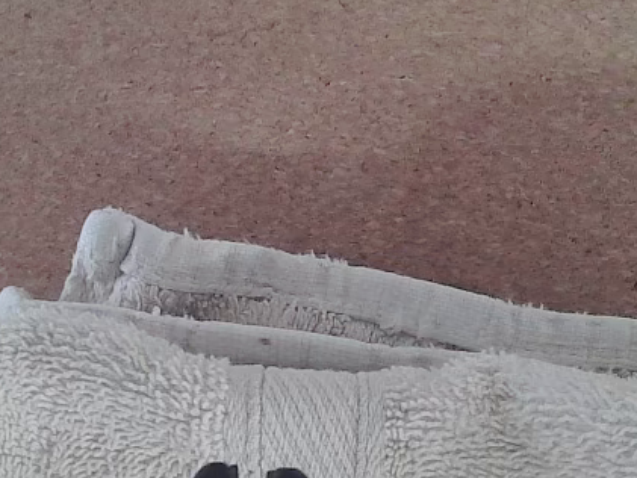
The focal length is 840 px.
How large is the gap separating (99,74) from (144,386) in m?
0.09

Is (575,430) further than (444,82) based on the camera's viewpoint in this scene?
No

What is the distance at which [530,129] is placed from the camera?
16.8 cm

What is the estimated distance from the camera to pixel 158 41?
0.19 metres

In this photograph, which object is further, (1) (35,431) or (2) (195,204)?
(2) (195,204)

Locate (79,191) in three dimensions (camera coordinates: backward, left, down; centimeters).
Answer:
(-18.9, 5.6, -1.2)

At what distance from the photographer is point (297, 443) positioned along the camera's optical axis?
13.7 cm

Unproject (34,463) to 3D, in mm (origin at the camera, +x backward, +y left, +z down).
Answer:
(-144, 53, 42)

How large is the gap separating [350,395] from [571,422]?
1.50 inches

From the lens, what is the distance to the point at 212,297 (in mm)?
162

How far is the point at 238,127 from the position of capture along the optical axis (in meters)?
0.18

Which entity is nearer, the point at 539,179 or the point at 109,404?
the point at 109,404

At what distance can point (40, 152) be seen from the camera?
0.19 m

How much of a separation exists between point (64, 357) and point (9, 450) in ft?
0.07

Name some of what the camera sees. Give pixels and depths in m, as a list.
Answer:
- towel (112,443): 0.143 m

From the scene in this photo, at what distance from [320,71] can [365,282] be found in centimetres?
5.0

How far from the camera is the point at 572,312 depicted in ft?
0.52

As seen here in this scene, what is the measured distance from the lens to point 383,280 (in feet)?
0.53
